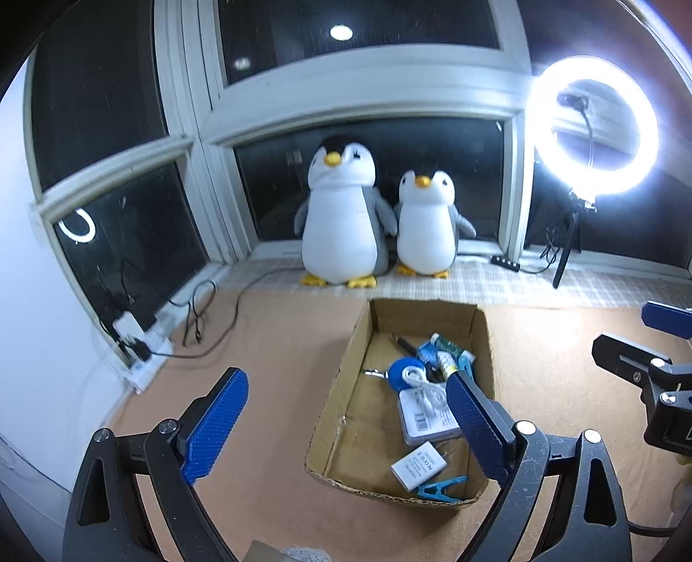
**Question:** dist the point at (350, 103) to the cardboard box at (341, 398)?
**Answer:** Approx. 49.7 centimeters

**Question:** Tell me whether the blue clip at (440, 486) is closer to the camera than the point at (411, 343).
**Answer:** Yep

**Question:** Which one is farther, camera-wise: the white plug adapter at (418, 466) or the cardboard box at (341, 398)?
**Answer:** The cardboard box

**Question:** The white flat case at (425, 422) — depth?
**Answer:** Approx. 25.4 centimeters

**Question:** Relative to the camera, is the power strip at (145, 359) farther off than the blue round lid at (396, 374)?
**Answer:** Yep

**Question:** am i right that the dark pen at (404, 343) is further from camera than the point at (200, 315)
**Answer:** Nope

